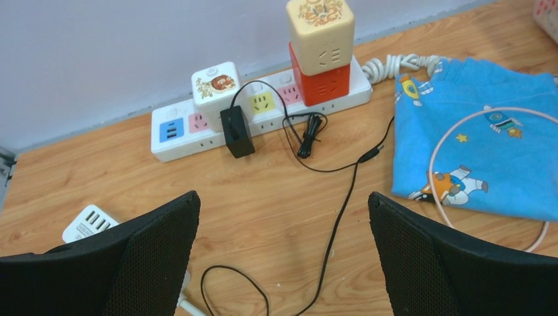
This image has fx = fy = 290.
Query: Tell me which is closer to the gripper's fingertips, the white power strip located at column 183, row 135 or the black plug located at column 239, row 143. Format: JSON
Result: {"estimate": "black plug"}
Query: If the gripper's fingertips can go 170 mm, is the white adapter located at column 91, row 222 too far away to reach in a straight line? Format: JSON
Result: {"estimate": true}
